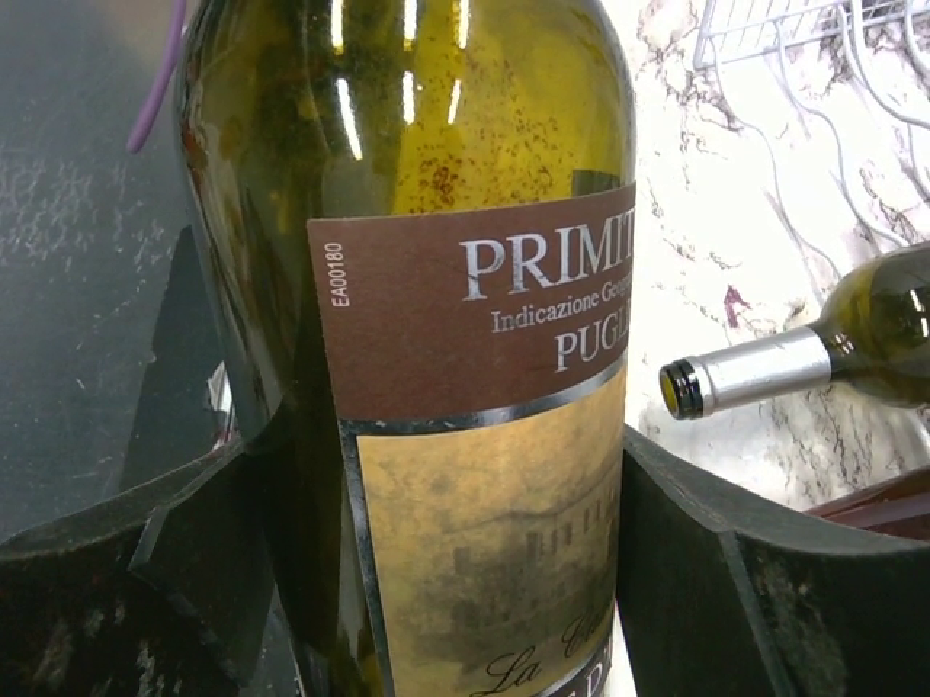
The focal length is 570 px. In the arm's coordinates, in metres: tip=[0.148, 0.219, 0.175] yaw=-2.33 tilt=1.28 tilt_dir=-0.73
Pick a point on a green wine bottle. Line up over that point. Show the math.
Green wine bottle: at (411, 180)
Going straight down, the gripper lands at: (447, 427)
Offset right in the image ≈ 0.008 m (measured parallel to the ground, though from here the point appears left of the landing spot)
Offset up in the image ≈ 0.008 m
Image right, in the arm's axes = (cos(yaw), sin(yaw)) = (cos(-2.33), sin(-2.33)) = (-0.688, -0.725)
Image up, in the arm's axes = (-sin(yaw), cos(yaw)) = (0.725, -0.688)
Move = offset right × image right + offset up × image up = 0.008 × (-0.688, -0.725) + 0.008 × (0.725, -0.688) = (0.000, -0.011) m
Goal = tip + move = (0.148, 0.219) + (0.000, -0.011) = (0.148, 0.208) m
Length of the move = √(0.000² + (-0.011)²) = 0.011 m
Lined up to begin with (within 0.02 m)? 0.011 < 0.02, so yes
